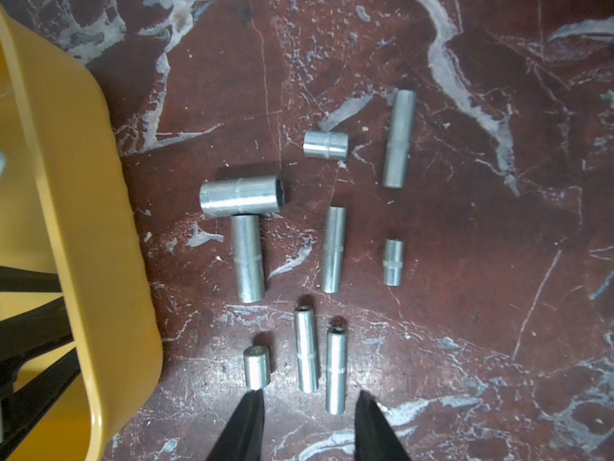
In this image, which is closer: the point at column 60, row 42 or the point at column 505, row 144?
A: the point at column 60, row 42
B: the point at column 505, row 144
B
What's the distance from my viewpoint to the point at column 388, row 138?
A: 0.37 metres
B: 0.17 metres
B
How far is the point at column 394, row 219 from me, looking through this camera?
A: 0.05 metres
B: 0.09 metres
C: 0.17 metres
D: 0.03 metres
C
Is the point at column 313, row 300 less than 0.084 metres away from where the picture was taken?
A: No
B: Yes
A
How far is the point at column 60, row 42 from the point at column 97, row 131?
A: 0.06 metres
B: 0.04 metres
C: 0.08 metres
C
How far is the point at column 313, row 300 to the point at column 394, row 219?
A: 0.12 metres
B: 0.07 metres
B
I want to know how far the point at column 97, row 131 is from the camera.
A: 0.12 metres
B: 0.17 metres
B
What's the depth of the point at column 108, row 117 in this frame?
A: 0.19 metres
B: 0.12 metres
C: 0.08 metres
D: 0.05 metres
A
